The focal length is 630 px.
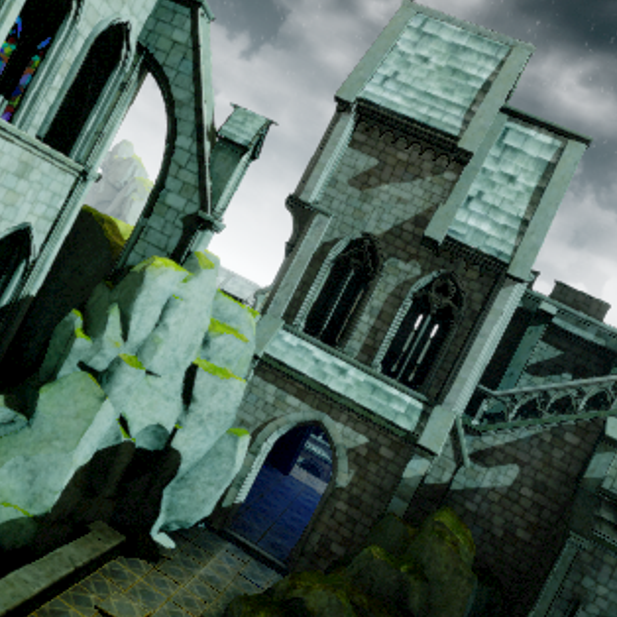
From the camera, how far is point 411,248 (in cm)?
2282

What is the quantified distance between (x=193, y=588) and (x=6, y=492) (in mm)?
5898

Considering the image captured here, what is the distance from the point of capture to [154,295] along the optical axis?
1708 cm

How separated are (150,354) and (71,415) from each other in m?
2.58

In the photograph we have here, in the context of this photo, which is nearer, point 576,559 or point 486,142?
point 576,559

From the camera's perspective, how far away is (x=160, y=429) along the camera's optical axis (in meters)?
18.3

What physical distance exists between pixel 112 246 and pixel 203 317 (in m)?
4.22

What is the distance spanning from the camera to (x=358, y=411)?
71.4 feet

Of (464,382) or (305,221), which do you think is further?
(305,221)

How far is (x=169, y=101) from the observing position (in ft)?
62.2

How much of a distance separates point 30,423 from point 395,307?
497 inches

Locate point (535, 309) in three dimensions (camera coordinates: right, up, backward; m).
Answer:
(8.69, 0.02, -24.79)

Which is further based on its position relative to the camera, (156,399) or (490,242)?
(490,242)

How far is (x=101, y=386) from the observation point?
16.7 m

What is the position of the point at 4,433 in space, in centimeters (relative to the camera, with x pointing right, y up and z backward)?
(-798, -324, -1624)

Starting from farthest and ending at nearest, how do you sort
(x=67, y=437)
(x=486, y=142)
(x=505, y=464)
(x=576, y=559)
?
1. (x=486, y=142)
2. (x=505, y=464)
3. (x=576, y=559)
4. (x=67, y=437)

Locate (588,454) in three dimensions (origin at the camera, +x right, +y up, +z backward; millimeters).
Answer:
(9373, -4875, -21969)

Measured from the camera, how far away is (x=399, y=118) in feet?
74.9

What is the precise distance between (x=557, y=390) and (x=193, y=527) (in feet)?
43.8

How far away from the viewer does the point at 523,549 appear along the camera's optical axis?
22.1 metres

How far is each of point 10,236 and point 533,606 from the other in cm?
2015

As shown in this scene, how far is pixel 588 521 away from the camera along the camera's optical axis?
2075cm

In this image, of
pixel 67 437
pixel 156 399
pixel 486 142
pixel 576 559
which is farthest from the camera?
pixel 486 142
